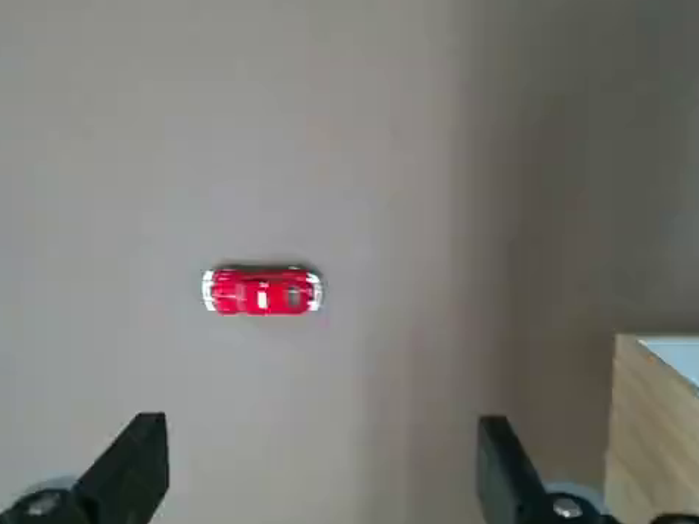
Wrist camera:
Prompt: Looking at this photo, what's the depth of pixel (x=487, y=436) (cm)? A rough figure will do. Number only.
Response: 13

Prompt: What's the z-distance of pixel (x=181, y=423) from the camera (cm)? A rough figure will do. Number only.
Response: 64

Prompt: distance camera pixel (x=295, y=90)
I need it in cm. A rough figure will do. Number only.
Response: 55

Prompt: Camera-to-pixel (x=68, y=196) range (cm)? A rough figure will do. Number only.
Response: 59

